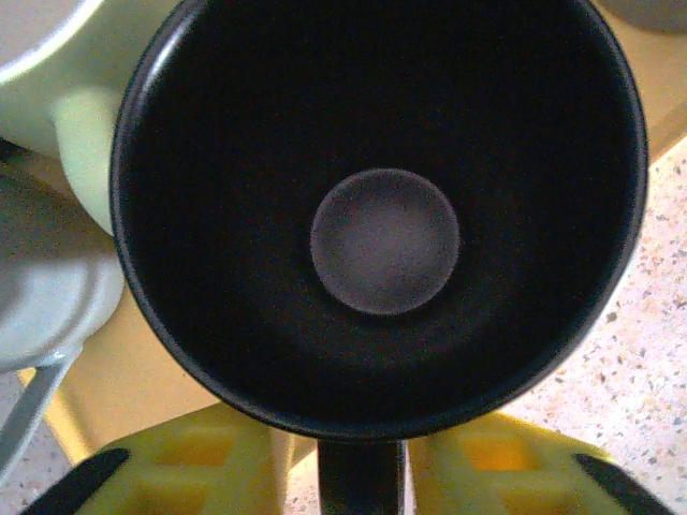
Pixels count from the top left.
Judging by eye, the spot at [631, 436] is 5.9 in from the camera.
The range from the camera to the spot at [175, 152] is 3.3 in.
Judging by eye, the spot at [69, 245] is 5.4 in from the camera.
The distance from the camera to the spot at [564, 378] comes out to 6.1 in.
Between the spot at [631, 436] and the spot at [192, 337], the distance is 6.3 in.
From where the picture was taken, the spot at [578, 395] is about 6.0 in away.
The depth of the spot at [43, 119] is 3.6 in.
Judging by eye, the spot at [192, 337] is 2.9 in from the camera.
